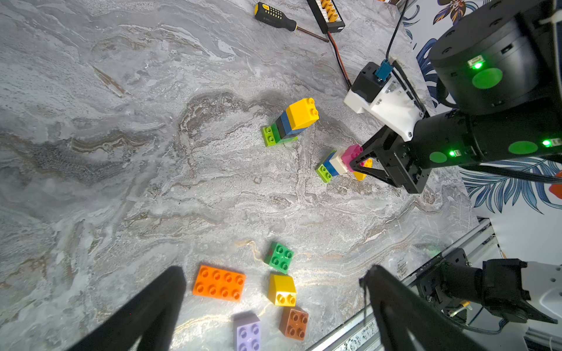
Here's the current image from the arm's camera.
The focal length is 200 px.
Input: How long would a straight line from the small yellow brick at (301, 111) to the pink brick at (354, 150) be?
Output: 121 mm
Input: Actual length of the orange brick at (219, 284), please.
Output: 61 mm
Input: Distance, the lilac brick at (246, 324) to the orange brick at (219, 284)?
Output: 59 mm
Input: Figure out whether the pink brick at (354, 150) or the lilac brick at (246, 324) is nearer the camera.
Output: The lilac brick
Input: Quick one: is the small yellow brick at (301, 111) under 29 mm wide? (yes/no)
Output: No
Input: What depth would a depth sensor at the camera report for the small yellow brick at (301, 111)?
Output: 278 mm
